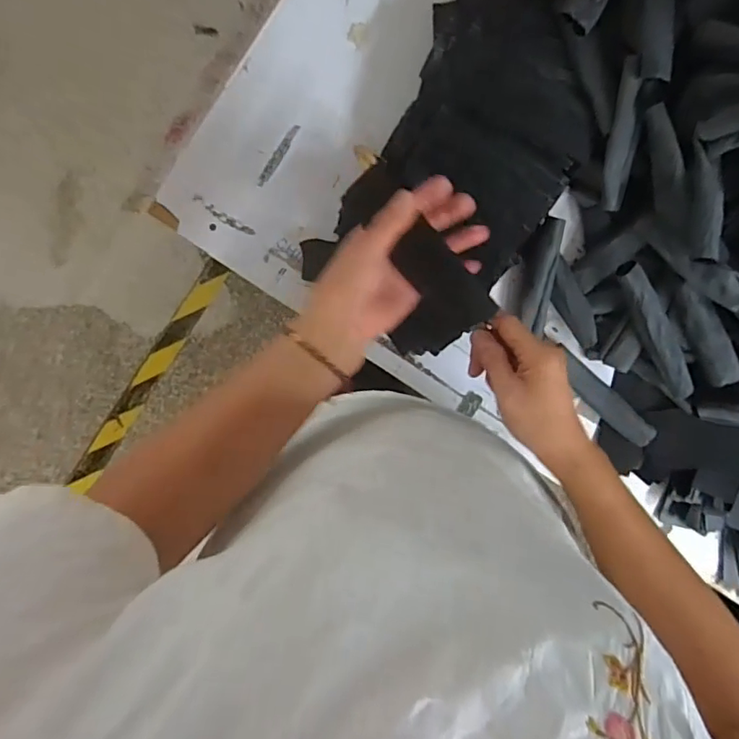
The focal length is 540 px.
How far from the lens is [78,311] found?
142.3 centimetres

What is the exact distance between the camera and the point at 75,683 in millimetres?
214

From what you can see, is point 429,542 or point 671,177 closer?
point 429,542

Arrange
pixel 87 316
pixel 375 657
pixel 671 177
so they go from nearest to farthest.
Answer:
pixel 375 657 < pixel 671 177 < pixel 87 316

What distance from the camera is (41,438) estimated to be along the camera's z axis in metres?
1.506

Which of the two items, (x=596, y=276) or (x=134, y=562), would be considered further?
(x=596, y=276)

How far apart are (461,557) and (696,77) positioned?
0.520 meters

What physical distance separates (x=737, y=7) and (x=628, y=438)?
1.512 feet

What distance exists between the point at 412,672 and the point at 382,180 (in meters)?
0.487

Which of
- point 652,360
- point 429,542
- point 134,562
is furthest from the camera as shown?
point 652,360

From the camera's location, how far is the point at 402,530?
260mm

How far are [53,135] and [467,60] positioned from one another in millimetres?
1381

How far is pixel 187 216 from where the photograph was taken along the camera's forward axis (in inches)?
24.55

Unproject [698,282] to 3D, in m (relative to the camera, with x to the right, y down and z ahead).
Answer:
(0.344, -0.092, 0.533)

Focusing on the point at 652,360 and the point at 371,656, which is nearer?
the point at 371,656

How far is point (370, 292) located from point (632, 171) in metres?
0.336

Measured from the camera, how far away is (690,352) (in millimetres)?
576

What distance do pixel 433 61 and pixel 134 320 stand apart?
44.80 inches

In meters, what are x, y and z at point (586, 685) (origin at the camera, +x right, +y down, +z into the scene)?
(0.088, 0.125, 0.224)

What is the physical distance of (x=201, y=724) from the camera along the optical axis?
19.4 cm

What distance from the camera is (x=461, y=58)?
512 millimetres

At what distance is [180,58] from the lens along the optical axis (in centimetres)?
144.3

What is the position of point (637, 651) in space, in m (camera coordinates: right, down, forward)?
(0.118, 0.122, 0.241)
